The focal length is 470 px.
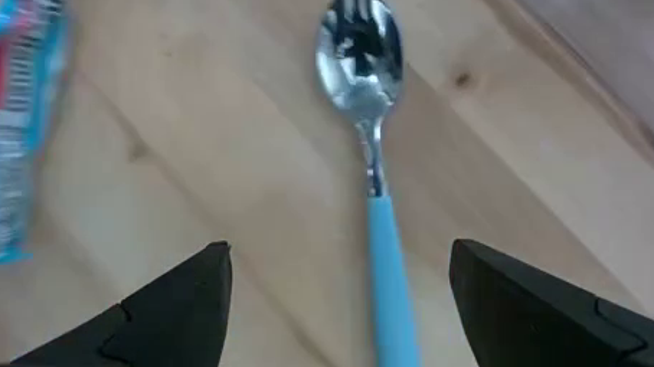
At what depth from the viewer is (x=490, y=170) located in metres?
0.164

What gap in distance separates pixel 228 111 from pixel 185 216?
4.2 centimetres

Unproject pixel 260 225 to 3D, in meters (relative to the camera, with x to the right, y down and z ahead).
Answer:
(-0.024, 0.015, 0.170)

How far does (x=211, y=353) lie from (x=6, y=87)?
11.9 cm

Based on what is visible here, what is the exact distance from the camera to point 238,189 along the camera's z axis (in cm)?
17.0

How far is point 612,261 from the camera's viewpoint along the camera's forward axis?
0.162 m

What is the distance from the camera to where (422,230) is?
0.166 m

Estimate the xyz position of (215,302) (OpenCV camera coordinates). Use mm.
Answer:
(-22, 23, 89)

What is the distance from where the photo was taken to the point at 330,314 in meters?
0.169

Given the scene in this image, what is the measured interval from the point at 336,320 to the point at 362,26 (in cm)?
10.2

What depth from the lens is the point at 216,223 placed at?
0.171 meters

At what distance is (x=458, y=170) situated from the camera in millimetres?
165

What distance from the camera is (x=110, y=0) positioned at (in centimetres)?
17.1

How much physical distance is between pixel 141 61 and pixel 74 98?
3.0cm

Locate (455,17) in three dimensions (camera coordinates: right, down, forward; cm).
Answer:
(4.4, -5.7, 16.3)

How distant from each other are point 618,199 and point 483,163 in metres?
0.046

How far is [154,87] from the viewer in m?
0.171

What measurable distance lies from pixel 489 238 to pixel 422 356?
4.8 cm
